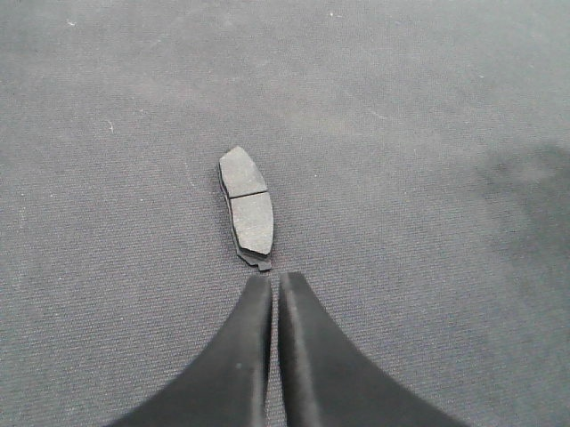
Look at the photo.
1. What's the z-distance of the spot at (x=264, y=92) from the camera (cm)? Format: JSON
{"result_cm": 43.1}
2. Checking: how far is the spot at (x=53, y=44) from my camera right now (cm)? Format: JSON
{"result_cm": 42.8}
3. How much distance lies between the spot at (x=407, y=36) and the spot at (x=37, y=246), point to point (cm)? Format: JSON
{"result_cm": 43.0}
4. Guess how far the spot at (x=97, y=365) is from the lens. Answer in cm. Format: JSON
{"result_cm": 28.7}
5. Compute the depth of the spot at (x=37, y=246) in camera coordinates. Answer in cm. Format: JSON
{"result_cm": 32.1}
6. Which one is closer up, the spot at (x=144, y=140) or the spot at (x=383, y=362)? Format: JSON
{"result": "spot at (x=383, y=362)"}
